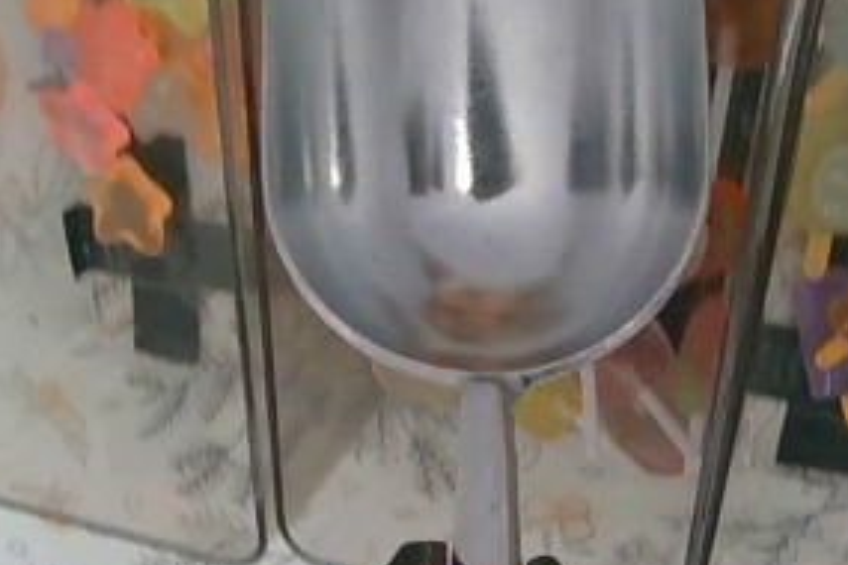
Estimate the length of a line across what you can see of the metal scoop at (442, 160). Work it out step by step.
Real size ≈ 5.0 cm
Edge pixels: (263, 160), (703, 160)
Apparent size = 703 - 263 = 440 px
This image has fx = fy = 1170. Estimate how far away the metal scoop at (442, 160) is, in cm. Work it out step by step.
Depth = focal length · real size / apparent size = 1170 · 5.0 / 440 = 13.3 cm
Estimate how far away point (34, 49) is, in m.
0.25
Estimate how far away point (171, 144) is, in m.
0.25
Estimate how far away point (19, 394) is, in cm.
30.9
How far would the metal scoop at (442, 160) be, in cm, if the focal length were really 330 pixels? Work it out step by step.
Depth = focal length · real size / apparent size = 330 · 5.0 / 440 = 3.8 cm
